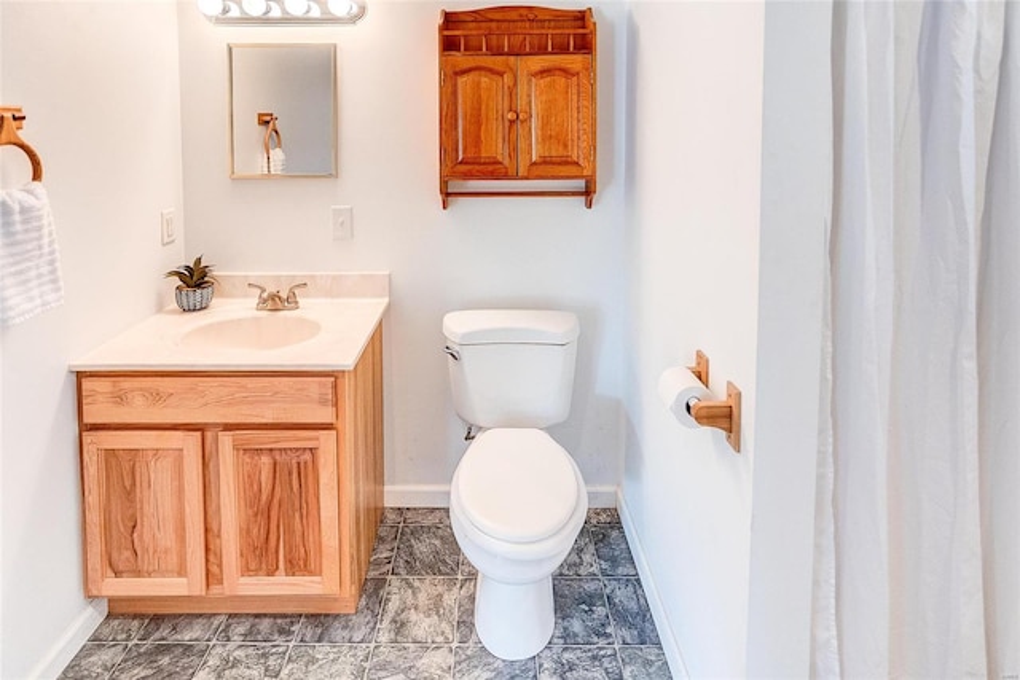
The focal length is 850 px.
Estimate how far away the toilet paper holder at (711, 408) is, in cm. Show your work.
Endpoints: (697, 350), (739, 452)
Real size ≈ 20.5 cm
Size in the image = √((739 − 697)² + (452 − 350)²) = 110 px
Depth = focal length × real size ÷ size in the image = 850 × 20.5 ÷ 110 = 158.4 cm
